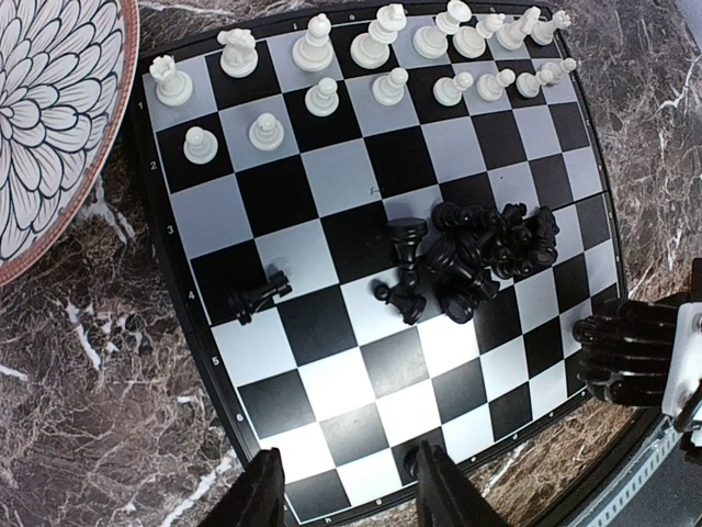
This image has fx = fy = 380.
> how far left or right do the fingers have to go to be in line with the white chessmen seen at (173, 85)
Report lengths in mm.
78 mm left
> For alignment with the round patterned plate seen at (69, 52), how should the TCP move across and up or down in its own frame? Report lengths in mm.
153 mm left, then 134 mm up
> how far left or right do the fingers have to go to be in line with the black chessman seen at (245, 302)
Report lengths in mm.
44 mm left
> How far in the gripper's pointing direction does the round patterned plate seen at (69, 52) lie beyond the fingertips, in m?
about 0.118 m
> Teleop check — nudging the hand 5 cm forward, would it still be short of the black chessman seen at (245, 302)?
yes
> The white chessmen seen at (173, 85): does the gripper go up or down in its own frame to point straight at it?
up
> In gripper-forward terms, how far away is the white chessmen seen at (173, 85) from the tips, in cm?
about 10.2 cm
